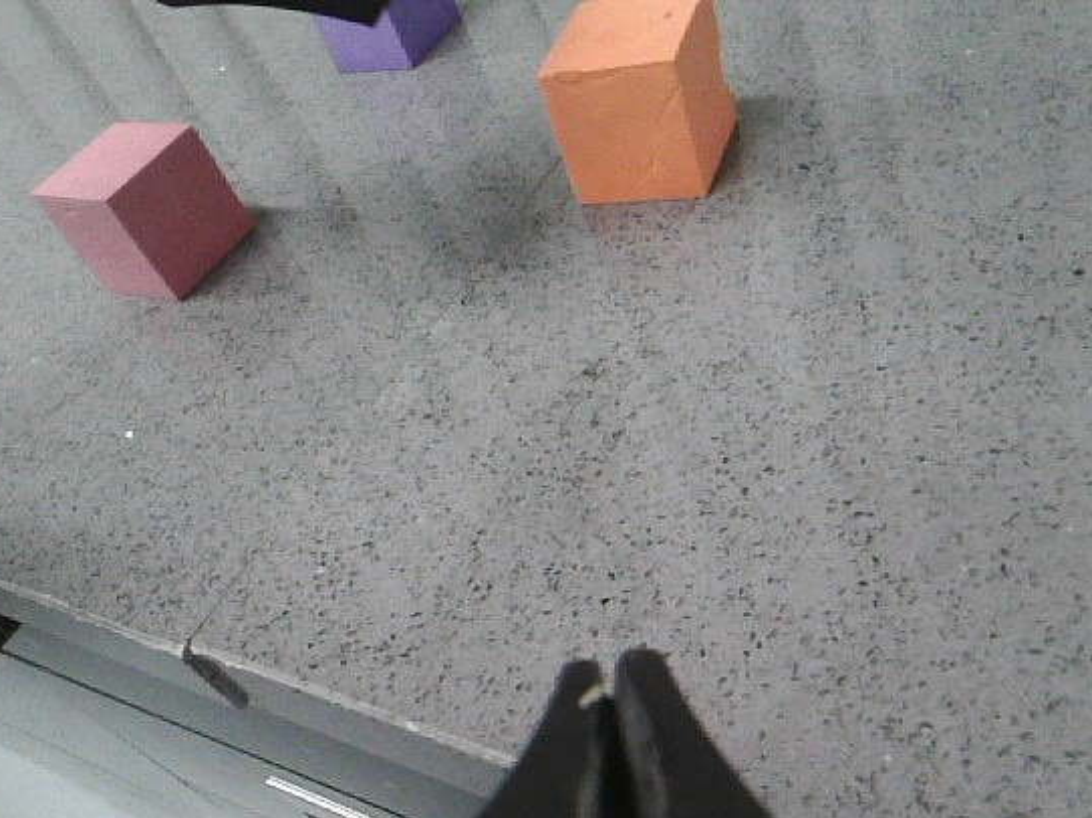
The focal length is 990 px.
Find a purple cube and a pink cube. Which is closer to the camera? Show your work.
Purple cube: at (416, 35), depth: about 58.3 cm
Pink cube: at (142, 200), depth: about 45.2 cm
Depths: 45.2 < 58.3
Answer: pink cube
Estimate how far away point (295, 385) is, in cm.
41.1
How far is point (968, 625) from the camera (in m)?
0.260
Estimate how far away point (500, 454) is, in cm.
35.1
